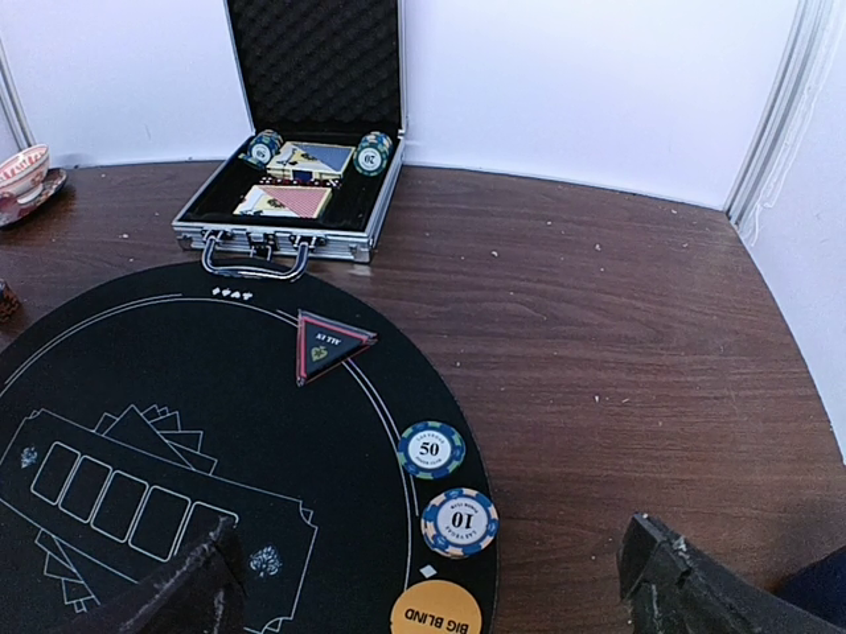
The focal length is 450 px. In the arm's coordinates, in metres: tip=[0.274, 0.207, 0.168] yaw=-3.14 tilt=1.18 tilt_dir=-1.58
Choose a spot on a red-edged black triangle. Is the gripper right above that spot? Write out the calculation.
Red-edged black triangle: pixel (327, 342)
Going straight down, the gripper lands at: (428, 615)
Error right in the image ≈ -0.075 m
Error up in the image ≈ 0.190 m
Image right, in the arm's axes = (cos(yaw), sin(yaw)) = (cos(-3.14), sin(-3.14)) = (-1.000, -0.002)
Image up, in the arm's axes = (-sin(yaw), cos(yaw)) = (0.002, -1.000)
Move = error right * image right + error up * image up = -0.075 * (-1.000, -0.002) + 0.190 * (0.002, -1.000) = (0.075, -0.190) m
Target = tip + move = (0.274, 0.207) + (0.075, -0.190) = (0.349, 0.017) m
Distance to move = sqrt(0.075^2 + (-0.190)^2) = 0.204 m
Lined up (within 0.02 m)? 0.204 >= 0.02, so no
